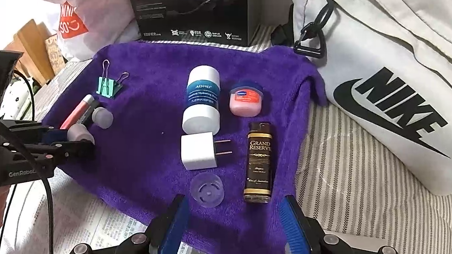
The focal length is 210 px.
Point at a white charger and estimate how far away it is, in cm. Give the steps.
Pixel: (199, 151)
Endpoints: (203, 133), (208, 168)
Span in the image = √((208 - 203)² + (168 - 133)²) = 35 px
True span ≈ 3.1 cm
Depth = focal length · true span / span in the image = 210 · 3.1 / 35 = 18.6 cm
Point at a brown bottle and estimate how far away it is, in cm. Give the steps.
Pixel: (259, 166)
Endpoints: (247, 162), (271, 163)
Span in the image = √((271 - 247)² + (163 - 162)²) = 24 px
True span ≈ 2.1 cm
Depth = focal length · true span / span in the image = 210 · 2.1 / 24 = 18.4 cm
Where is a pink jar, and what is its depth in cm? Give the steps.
Pixel: (246, 98)
Endpoints: (230, 98), (262, 99)
Span in the image = √((262 - 230)² + (99 - 98)²) = 32 px
True span ≈ 3.3 cm
Depth = focal length · true span / span in the image = 210 · 3.3 / 32 = 21.7 cm
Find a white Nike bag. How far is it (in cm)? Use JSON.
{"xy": [394, 59], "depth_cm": 12.6}
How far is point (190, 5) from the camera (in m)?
0.25
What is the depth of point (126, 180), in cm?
18.5
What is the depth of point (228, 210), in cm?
16.8
